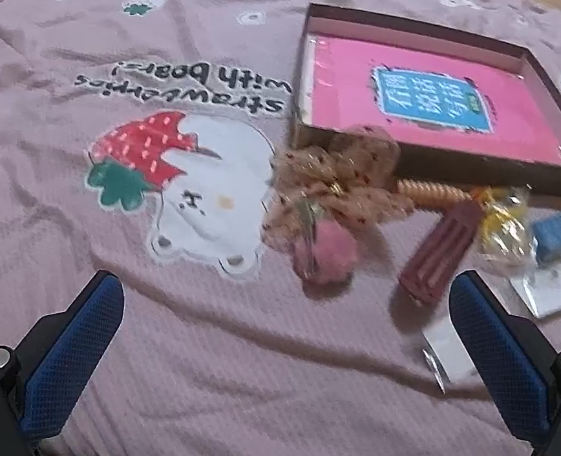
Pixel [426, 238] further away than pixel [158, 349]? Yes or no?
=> yes
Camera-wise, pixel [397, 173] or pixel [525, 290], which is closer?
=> pixel [525, 290]
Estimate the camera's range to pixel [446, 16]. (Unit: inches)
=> roughly 19.0 inches
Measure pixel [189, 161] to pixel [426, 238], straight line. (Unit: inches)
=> roughly 7.3 inches
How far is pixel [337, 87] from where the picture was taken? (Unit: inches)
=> roughly 14.7 inches
